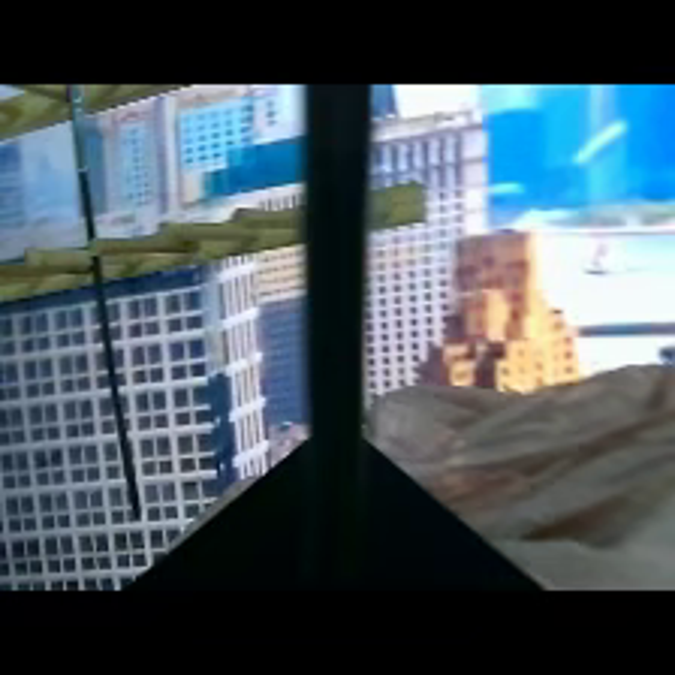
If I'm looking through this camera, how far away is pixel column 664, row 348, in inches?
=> About 13.5 inches from the camera.
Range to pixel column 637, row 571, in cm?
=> Looks like 28.4 centimetres.
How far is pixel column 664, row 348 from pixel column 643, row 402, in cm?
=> About 3.5 centimetres.
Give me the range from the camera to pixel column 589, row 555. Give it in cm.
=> About 29.7 centimetres.
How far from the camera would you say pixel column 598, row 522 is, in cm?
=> Close to 30.7 centimetres.
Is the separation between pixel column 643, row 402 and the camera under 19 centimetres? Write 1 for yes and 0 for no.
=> 0
